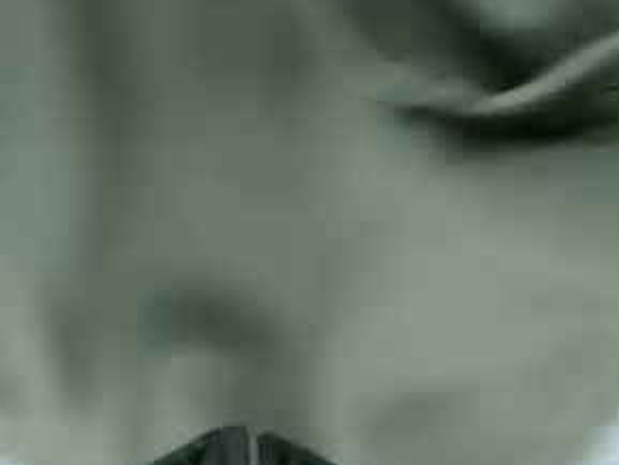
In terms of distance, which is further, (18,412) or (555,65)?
(18,412)

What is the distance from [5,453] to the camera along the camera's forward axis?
0.225 meters

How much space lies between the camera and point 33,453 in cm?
22.5

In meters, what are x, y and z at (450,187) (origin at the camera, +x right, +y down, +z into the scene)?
(0.030, -0.010, 0.208)

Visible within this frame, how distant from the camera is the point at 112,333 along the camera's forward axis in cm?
21.9

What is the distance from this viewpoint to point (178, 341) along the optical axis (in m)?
0.219

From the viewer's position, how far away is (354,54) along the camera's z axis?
20.7 centimetres

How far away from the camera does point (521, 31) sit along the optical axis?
20.2cm

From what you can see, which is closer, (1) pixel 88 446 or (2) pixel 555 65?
(2) pixel 555 65

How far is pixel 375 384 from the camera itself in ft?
0.717

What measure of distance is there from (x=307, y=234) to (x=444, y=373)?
0.044 metres

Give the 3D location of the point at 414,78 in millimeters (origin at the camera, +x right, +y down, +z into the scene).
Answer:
(22, -32, 206)

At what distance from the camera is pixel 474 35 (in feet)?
0.669

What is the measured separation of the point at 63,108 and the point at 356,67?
6.4 cm

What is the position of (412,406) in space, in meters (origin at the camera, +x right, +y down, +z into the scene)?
(0.024, 0.040, 0.219)

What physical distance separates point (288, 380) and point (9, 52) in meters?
0.094

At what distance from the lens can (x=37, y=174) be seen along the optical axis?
8.46 inches

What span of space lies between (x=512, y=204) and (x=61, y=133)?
0.326 feet

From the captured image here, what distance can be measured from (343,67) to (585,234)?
0.205 feet
